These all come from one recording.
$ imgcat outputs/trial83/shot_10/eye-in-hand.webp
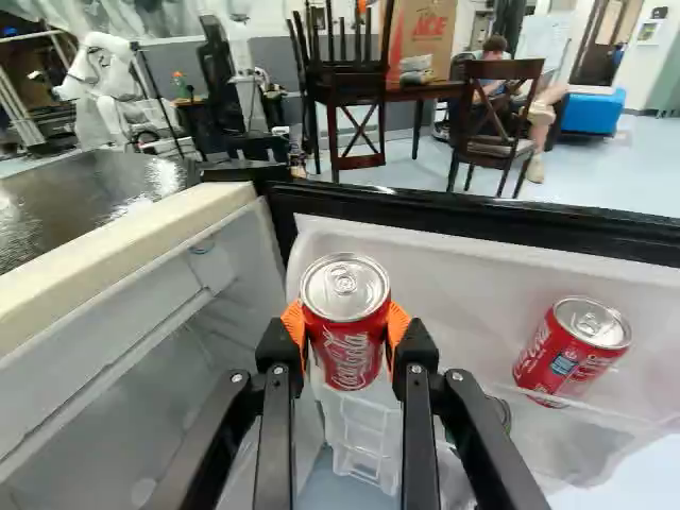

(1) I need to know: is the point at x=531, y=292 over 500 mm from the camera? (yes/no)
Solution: no
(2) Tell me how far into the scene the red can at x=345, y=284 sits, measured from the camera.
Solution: about 161 mm
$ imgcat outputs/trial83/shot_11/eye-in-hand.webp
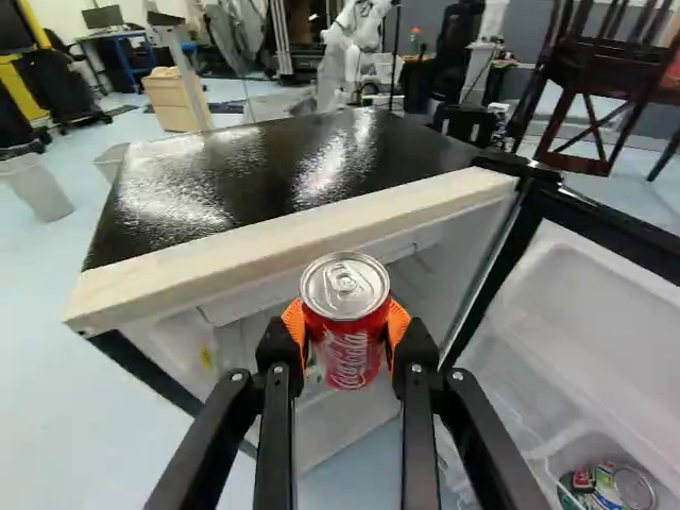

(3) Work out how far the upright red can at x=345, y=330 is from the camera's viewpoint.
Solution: about 149 mm
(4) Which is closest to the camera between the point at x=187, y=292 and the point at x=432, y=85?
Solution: the point at x=187, y=292
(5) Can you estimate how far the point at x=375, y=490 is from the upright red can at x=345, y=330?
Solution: about 789 mm
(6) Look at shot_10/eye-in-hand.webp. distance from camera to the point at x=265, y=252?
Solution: about 318 mm
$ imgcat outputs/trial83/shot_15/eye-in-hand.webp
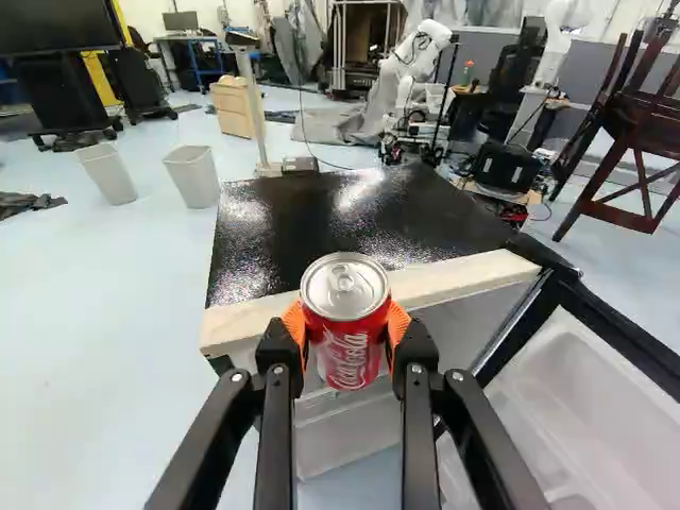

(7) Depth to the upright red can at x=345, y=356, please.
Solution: about 169 mm
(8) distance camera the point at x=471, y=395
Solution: about 112 mm
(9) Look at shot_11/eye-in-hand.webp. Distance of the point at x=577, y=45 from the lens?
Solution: about 1307 mm
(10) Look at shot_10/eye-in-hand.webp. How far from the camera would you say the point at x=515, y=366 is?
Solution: about 258 mm
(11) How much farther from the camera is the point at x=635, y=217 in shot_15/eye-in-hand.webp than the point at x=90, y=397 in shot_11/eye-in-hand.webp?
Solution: 523 mm
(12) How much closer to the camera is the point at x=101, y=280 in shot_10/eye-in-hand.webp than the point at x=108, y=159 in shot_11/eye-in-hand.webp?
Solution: 1444 mm
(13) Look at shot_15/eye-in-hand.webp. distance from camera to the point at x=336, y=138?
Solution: about 3174 mm
